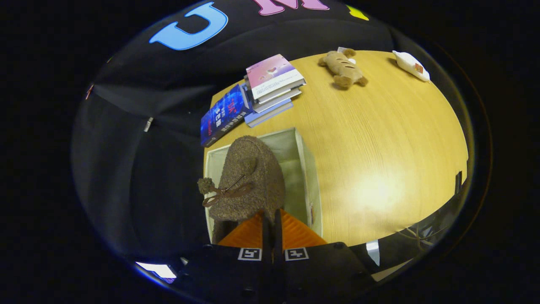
Seen from the camera, pixel (289,200) lies at a depth of 33 cm.
The camera depth at pixel (299,185) is 33 cm.
Ranking pixel (356,74) and the fuzzy brown shoe at pixel (249,181) by depth, the farther comes out as pixel (356,74).
distance from the fuzzy brown shoe at pixel (249,181) to pixel (264,112) is roughly 32 cm
The distance between the lens and the desk at pixel (379,139) is 28 cm.
Between pixel (182,135) and pixel (259,221), the nearer to the camera turns out to be pixel (259,221).
From the lens, pixel (246,82) is about 44 cm away.
The estimated depth of pixel (264,112) from the camera is 41 cm.
